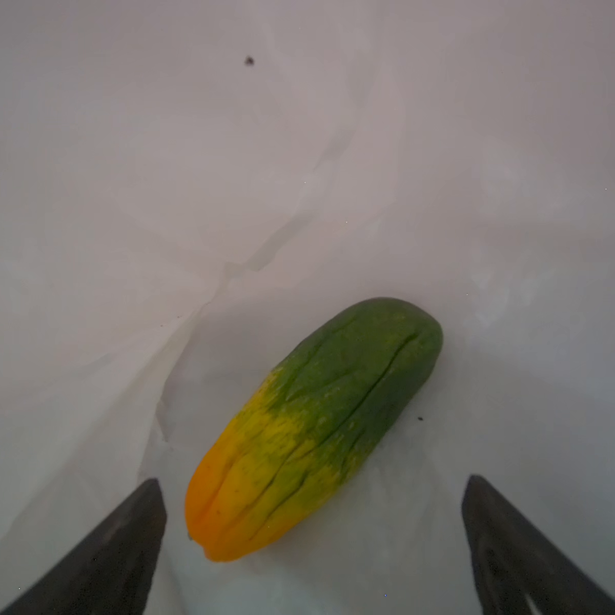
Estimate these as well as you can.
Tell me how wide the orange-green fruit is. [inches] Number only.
2.0
